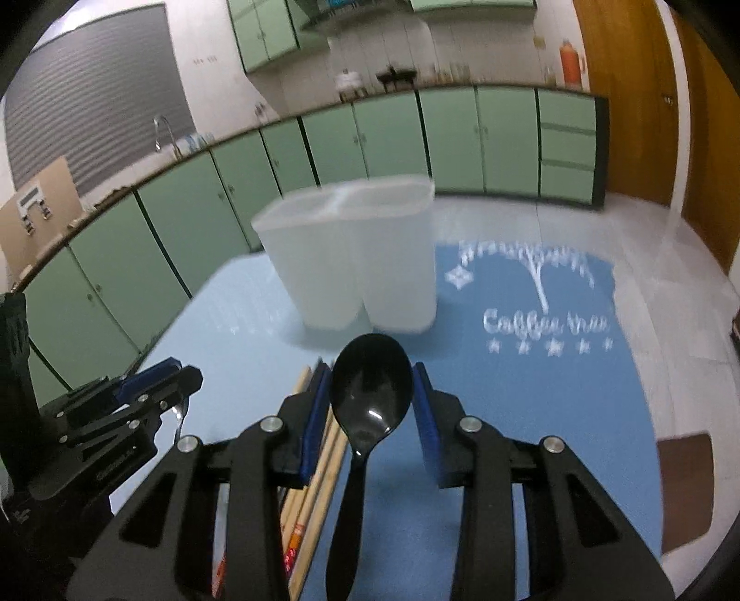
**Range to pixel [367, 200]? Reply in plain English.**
Pixel [367, 200] has a depth from the camera of 23.1 cm.

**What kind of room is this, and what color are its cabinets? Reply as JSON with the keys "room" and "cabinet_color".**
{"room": "kitchen", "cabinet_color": "green"}

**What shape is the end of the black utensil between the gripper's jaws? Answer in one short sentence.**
It is a rounded oval bowl shape.

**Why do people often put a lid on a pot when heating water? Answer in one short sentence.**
A lid keeps heat in, so the water boils faster.

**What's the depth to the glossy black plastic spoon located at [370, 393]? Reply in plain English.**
Measured from the camera, the glossy black plastic spoon located at [370, 393] is 10.6 cm away.

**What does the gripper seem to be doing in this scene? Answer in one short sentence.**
It seems to be picking up or placing a black spoon near a white container.

